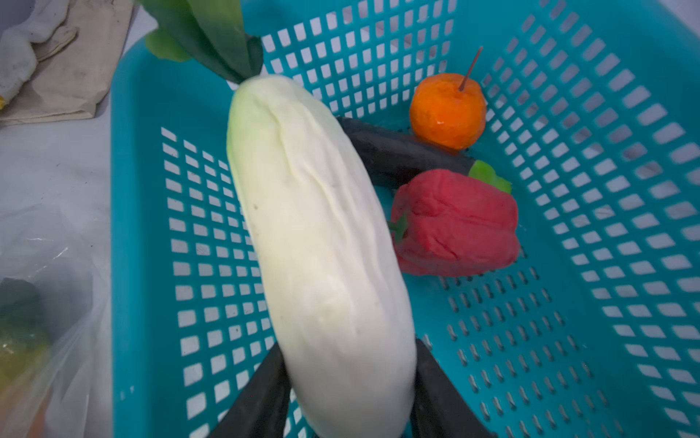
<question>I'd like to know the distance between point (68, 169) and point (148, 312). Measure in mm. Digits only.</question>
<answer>268</answer>
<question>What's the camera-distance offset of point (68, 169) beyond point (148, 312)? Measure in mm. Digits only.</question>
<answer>155</answer>
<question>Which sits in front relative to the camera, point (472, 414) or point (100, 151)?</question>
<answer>point (472, 414)</answer>
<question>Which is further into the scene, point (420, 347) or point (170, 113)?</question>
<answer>point (170, 113)</answer>
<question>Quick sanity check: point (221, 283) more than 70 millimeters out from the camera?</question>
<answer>yes</answer>
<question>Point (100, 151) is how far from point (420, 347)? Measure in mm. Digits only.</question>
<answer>340</answer>
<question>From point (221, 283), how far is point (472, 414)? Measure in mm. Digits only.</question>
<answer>122</answer>
